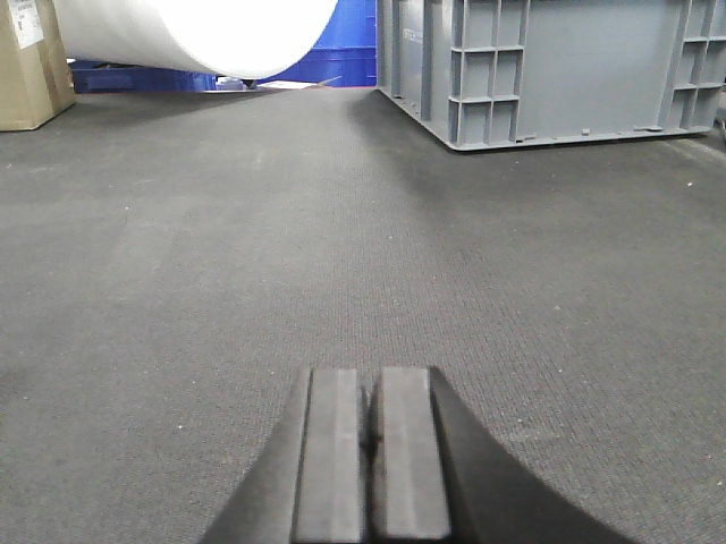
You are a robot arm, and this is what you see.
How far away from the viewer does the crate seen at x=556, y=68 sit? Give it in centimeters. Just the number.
75.8

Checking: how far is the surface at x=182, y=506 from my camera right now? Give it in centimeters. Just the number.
26.6

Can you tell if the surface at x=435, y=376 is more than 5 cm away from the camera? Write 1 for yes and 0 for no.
1

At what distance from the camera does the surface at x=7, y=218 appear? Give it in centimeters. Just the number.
61.0

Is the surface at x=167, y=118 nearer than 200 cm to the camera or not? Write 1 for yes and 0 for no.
1

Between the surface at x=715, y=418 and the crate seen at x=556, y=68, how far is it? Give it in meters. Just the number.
0.564

